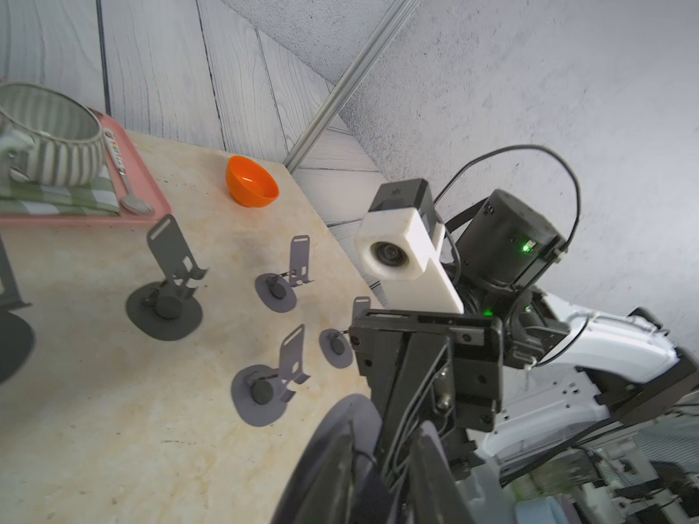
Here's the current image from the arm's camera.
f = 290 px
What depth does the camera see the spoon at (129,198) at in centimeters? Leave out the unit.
46.9
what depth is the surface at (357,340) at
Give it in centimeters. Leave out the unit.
19.7
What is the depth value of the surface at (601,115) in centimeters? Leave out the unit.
55.4
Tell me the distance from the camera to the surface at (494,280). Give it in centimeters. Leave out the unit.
21.6
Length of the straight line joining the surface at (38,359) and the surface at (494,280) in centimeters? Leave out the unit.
42.4
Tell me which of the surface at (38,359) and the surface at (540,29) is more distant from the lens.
surface at (540,29)
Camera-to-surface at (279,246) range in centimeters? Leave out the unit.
66.2
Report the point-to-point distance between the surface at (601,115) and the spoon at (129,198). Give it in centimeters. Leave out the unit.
84.5
